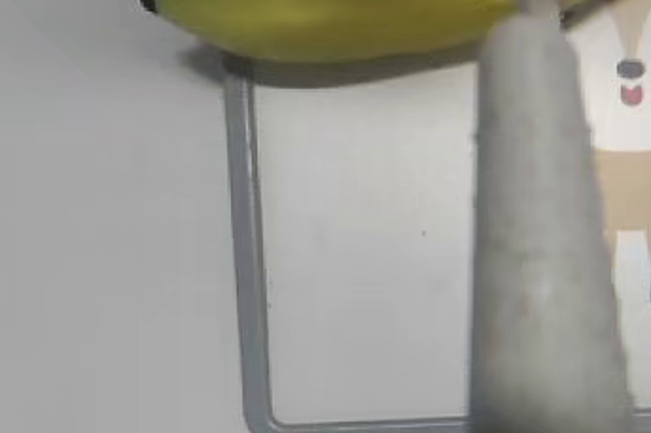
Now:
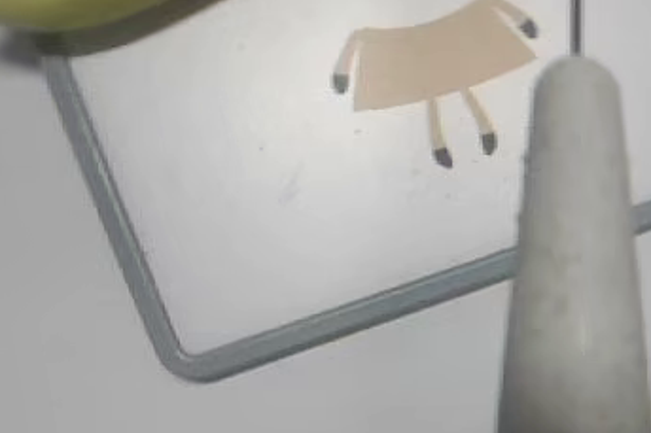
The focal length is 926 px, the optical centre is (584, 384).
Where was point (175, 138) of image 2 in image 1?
[335, 197]
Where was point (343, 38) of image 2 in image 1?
hidden
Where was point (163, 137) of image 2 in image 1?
[324, 192]
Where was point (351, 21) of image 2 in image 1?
hidden
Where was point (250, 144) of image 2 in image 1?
[410, 224]
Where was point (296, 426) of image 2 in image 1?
out of view
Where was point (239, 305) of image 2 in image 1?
[343, 385]
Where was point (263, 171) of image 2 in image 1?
[415, 255]
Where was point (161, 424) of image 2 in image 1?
out of view
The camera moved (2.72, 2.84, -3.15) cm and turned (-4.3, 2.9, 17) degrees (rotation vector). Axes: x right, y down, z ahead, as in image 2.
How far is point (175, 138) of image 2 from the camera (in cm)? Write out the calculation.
Match in image 1: (335, 197)
Lens distortion: small
Corrected for the turn = (335, 197) rotated by (4.3, -2.9, -17) degrees = (224, 212)
Shift in y = 212 - 138 = 74 px
Pixels from centre = 212 - 384 = -172 px
Depth = (focal length * move down - pixels from centre * move ahead) / shift = (926 * 2.84 - (-172) * (-3.15)) / 74 = (2629.84 - 541.8) / 74 = 2088.04 / 74 = 28.2 cm
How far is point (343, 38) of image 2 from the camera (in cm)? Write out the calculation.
Match in image 1: hidden, so can't triangulate
Depth by eye ≈ 29.4 cm
